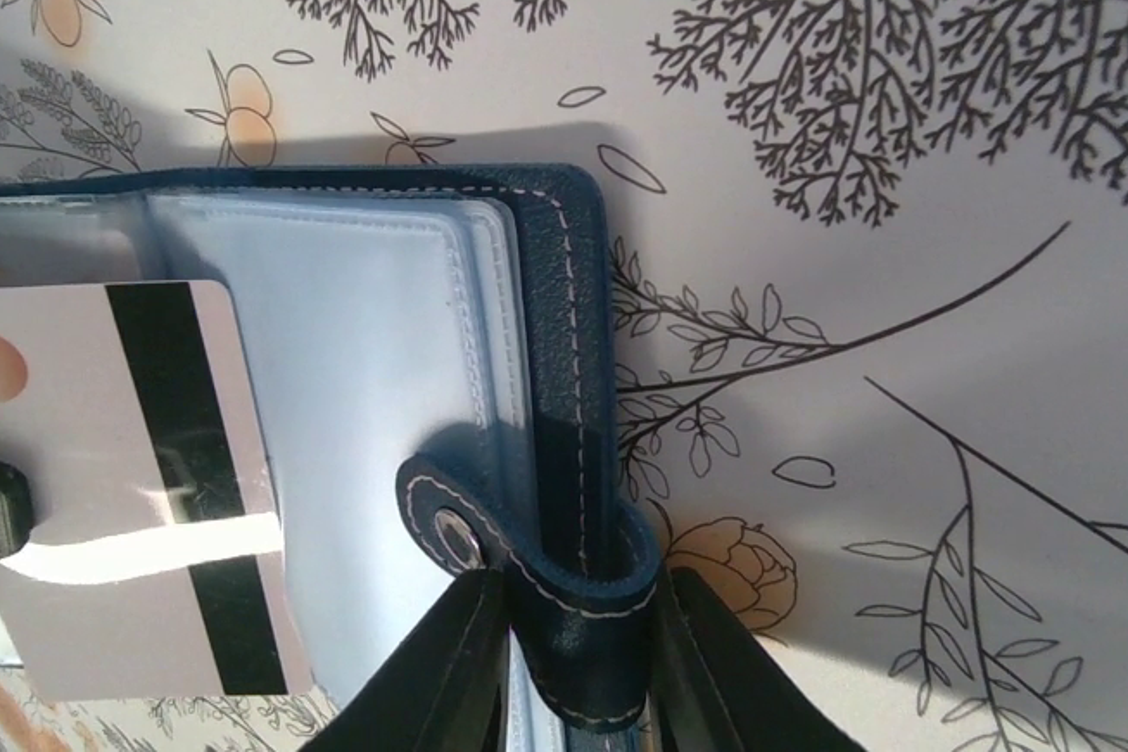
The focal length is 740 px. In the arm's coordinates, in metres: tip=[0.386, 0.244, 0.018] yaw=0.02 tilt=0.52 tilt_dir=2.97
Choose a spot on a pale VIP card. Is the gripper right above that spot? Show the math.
Pale VIP card: pixel (73, 379)
Going straight down, the gripper lands at: (588, 607)
Offset right in the image ~ -0.085 m
Offset up in the image ~ 0.021 m
Image right, in the arm's axes = (cos(yaw), sin(yaw)) = (cos(0.02), sin(0.02)) = (1.000, 0.020)
Image up, in the arm's axes = (-sin(yaw), cos(yaw)) = (-0.020, 1.000)
Move = offset right * image right + offset up * image up = -0.085 * (1.000, 0.020) + 0.021 * (-0.020, 1.000) = (-0.085, 0.019) m
Goal = tip + move = (0.386, 0.244) + (-0.085, 0.019) = (0.301, 0.263) m
Distance to move = sqrt((-0.085)**2 + 0.019**2) = 0.087 m
Lined up (within 0.02 m)? 0.087 >= 0.02, so no
